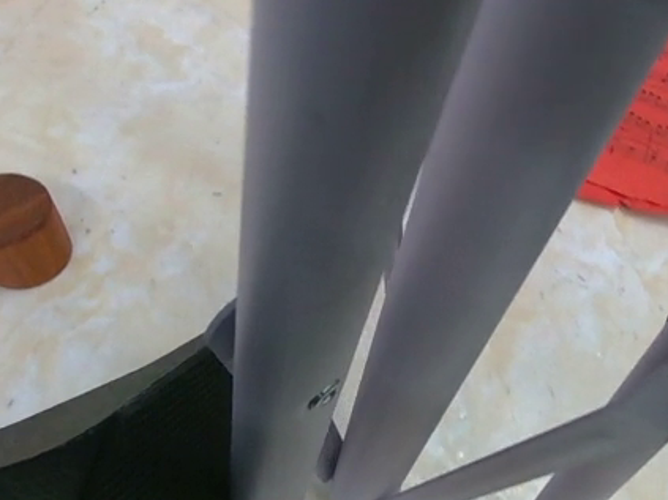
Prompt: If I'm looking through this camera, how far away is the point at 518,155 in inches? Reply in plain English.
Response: Maybe 2.7 inches.

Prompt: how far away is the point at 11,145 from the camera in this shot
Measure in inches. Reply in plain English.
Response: Somewhere near 11.5 inches.

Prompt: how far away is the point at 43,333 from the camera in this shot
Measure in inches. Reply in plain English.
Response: Estimated at 9.9 inches.

